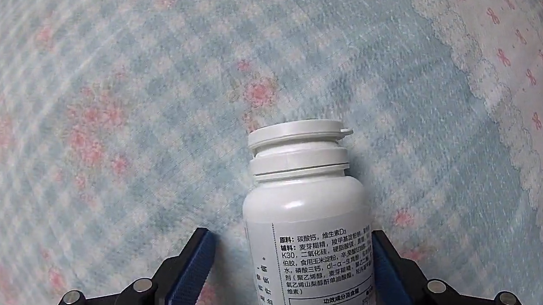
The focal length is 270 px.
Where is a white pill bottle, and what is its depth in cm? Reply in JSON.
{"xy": [308, 246], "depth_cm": 8.3}
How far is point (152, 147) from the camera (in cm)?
11.6
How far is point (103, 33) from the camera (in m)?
0.114
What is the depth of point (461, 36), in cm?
14.1
